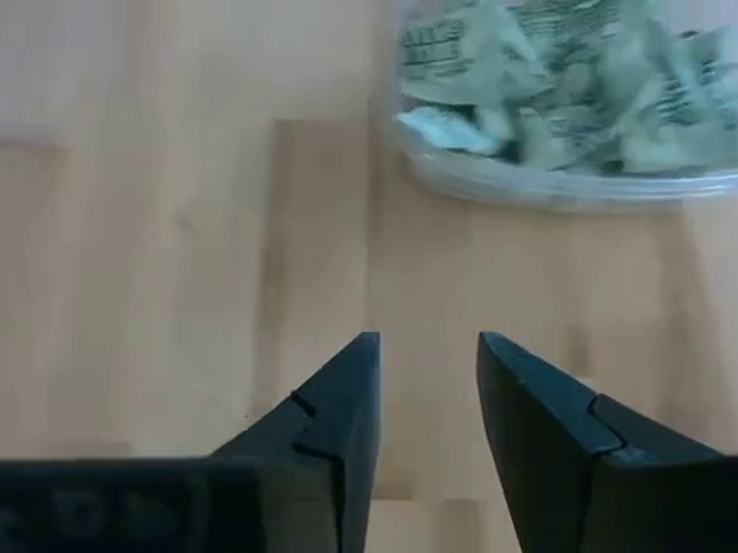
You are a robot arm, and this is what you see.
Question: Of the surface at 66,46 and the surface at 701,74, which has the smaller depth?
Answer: surface at 701,74

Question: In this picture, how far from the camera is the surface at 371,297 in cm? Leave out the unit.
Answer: 20.2

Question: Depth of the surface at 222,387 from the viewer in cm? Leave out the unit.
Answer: 19.5

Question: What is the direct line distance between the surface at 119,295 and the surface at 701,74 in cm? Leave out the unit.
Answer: 23.6

